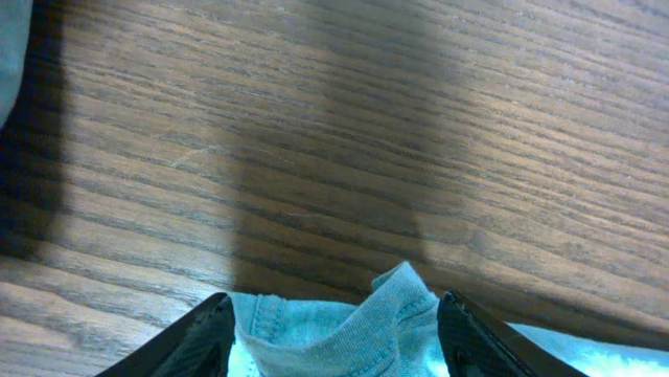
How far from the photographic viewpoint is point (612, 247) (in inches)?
6.25

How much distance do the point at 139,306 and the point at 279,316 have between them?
0.185ft

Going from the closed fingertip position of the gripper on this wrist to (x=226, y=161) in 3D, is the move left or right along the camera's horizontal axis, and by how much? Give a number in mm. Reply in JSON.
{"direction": "left", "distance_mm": 45}

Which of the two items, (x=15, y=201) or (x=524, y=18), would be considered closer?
(x=15, y=201)

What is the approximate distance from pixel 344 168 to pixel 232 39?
0.07 meters

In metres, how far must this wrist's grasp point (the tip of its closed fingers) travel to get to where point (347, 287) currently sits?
0.05

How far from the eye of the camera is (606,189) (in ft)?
0.52

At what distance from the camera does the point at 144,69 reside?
0.14m

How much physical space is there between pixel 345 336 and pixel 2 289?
133 mm

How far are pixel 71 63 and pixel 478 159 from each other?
0.581 feet

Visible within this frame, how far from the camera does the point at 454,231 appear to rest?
0.494ft

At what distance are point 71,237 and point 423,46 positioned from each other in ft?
0.55

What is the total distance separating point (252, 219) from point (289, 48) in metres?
0.07

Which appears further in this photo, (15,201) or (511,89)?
(511,89)

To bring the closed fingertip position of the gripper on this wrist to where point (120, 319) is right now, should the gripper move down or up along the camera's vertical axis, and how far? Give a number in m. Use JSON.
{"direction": "down", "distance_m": 0.018}

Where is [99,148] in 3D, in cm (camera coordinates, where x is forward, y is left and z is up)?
(13.6, 9.6, 1.7)

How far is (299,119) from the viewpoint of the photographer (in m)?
0.15

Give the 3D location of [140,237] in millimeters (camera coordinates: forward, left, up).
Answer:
(136, 79, -19)

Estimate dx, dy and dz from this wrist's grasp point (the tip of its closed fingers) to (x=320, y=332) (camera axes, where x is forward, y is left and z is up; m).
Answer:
(0.040, 0.006, -0.023)

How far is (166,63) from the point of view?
0.462 ft

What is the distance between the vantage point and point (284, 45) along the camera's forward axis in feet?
0.48

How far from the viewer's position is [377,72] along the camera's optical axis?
0.15 metres

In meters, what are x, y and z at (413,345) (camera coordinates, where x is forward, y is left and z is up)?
(0.135, -0.030, -0.062)

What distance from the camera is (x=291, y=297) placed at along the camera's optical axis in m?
0.14
